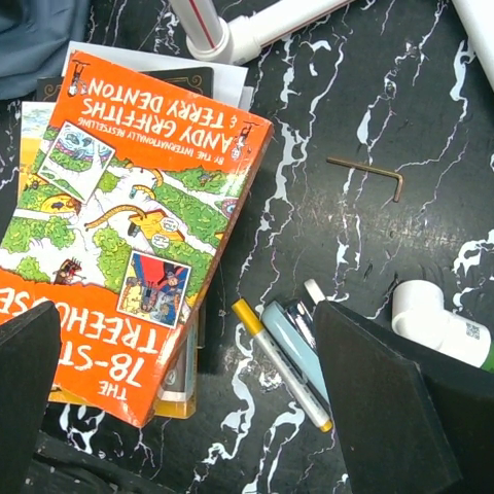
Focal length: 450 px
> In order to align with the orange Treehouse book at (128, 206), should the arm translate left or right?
Left, that's it.
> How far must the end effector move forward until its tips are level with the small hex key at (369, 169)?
Around 192 mm to go.
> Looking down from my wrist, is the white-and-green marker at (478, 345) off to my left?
No.
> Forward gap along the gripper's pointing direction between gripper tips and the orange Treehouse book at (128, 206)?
The orange Treehouse book at (128, 206) is 114 mm ahead.
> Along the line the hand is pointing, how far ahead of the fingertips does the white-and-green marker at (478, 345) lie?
Still 56 mm.
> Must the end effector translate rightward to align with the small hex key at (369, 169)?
Yes.
